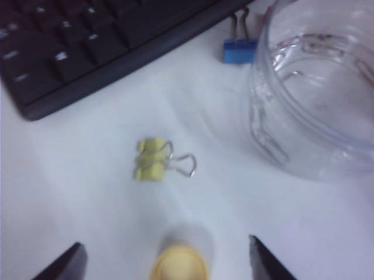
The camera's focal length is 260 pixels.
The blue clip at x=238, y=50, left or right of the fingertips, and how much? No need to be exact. Right by 4 cm
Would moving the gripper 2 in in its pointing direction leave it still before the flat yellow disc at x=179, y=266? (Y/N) N
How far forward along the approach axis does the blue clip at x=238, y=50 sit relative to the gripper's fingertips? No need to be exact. 13 cm
